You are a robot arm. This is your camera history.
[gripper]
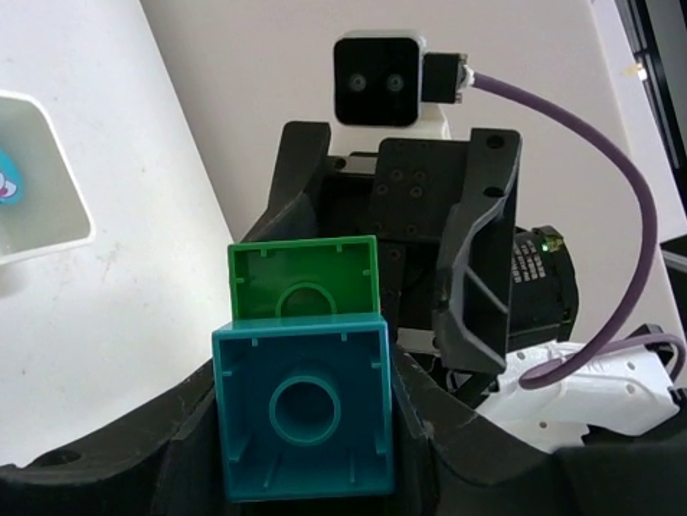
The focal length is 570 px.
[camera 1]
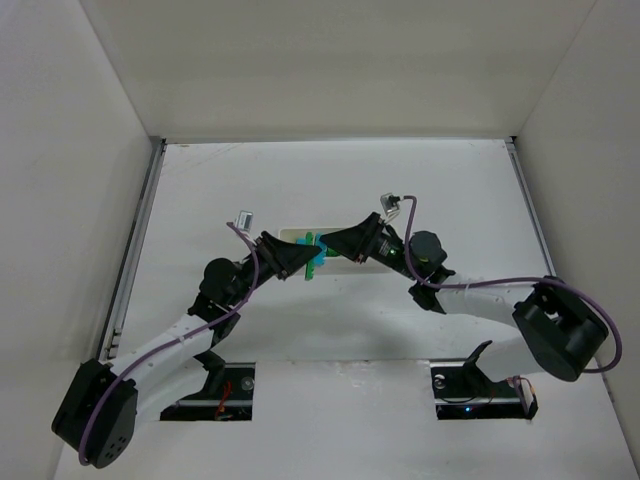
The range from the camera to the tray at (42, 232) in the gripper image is 0.370 meters.
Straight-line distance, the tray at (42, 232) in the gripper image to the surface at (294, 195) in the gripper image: 0.239 meters.
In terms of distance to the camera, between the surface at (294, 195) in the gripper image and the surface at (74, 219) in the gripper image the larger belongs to the surface at (74, 219) in the gripper image.
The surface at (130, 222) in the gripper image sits 0.536 meters from the camera.
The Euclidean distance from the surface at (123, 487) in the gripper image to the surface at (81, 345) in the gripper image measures 0.392 meters.
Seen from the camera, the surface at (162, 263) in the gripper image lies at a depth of 0.567 meters.
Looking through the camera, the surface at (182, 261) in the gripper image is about 0.610 meters away.
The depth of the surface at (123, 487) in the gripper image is 0.058 meters.
